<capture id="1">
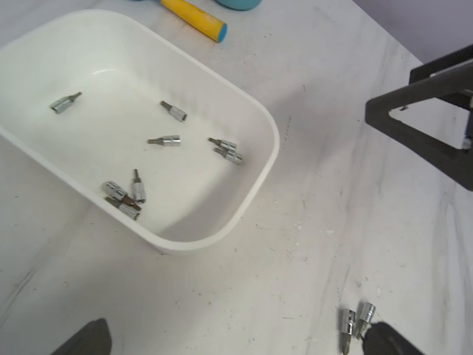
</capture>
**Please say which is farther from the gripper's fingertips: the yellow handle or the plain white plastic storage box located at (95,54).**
the yellow handle

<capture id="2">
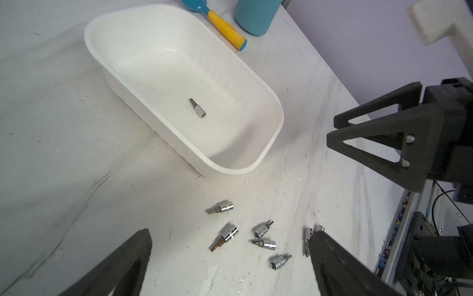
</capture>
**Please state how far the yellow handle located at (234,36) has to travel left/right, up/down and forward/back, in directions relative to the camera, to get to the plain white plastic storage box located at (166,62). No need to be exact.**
12 cm left, 9 cm down and 9 cm back

